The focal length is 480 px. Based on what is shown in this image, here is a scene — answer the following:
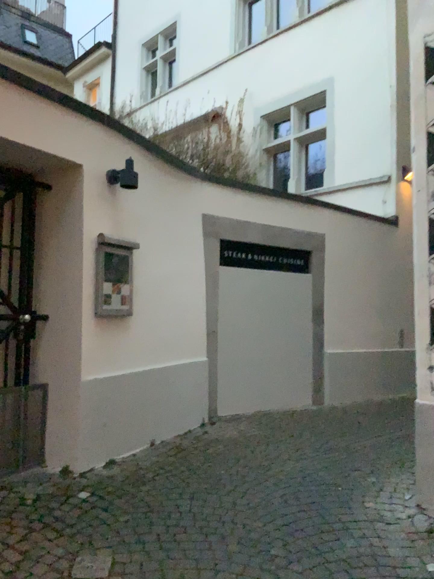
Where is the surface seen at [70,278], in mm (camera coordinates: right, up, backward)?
(-1022, 35, -3385)

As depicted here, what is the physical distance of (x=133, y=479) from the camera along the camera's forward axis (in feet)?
10.4

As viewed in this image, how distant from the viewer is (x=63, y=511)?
2.69 metres

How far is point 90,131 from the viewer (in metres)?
3.45

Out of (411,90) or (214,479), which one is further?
(214,479)

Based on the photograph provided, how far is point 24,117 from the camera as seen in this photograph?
300 centimetres

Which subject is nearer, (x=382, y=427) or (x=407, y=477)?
(x=407, y=477)

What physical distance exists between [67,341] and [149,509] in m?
1.25

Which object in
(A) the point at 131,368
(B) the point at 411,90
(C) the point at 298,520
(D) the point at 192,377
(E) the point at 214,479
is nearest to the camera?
(C) the point at 298,520

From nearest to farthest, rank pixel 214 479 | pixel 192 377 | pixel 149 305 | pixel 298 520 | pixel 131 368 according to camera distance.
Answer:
pixel 298 520, pixel 214 479, pixel 131 368, pixel 149 305, pixel 192 377

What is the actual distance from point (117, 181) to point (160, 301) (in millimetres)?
1159

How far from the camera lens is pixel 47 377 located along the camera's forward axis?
11.2 feet

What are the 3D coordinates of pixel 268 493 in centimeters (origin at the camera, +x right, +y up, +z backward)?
(33, -133, -306)

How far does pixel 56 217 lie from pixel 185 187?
1.54 m

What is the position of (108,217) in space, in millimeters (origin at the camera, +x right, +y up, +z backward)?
(-796, 489, -3580)

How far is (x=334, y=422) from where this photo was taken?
194 inches

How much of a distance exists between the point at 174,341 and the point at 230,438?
0.98m

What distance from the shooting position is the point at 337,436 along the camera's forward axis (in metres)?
4.37

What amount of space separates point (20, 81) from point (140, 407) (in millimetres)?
2456

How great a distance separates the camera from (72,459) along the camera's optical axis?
3271 mm

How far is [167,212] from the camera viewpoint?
4.41 m

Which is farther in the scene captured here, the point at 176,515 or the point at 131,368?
the point at 131,368

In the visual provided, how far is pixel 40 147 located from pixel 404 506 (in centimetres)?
314
